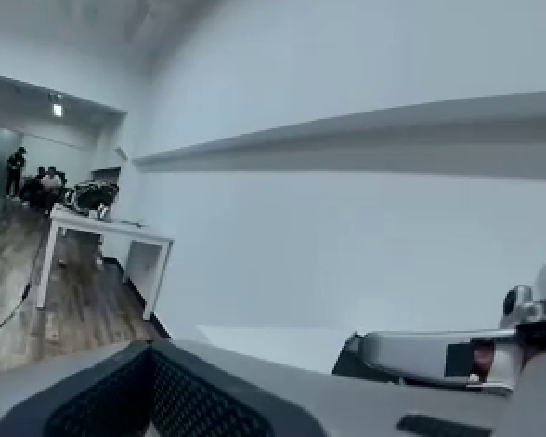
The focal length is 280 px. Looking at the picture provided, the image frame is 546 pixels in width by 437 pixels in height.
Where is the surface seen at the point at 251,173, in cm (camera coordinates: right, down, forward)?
(-12.1, -26.9, 173.4)

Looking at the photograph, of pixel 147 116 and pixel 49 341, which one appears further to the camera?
pixel 147 116

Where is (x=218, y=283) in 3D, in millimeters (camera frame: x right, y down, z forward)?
(-322, 408, 1735)

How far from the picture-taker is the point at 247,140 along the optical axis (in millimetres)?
1680

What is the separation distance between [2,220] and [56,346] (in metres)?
3.696

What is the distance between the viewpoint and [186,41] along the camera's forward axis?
2.671m

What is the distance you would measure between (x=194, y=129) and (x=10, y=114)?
4044mm

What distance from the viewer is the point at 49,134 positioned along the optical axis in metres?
3.725

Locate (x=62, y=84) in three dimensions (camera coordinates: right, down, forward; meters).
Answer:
(-2.689, -1.895, 2.805)

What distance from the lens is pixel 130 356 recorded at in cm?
8.5

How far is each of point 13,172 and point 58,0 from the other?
10.481 ft

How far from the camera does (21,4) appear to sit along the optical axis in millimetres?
2141

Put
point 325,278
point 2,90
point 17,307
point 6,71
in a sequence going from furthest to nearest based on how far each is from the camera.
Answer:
point 2,90 > point 6,71 > point 17,307 > point 325,278

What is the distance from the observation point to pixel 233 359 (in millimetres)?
95

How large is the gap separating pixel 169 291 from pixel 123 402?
229.8 cm

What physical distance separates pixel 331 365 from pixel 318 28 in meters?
1.372

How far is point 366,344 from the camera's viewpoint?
211 mm

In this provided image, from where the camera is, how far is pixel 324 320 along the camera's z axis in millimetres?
1165

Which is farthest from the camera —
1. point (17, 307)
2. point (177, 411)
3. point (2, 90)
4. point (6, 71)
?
point (2, 90)

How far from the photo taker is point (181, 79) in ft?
8.413

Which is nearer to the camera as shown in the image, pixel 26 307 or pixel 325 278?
pixel 325 278

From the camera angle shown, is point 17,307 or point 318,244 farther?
point 17,307

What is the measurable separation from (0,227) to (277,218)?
422.6cm
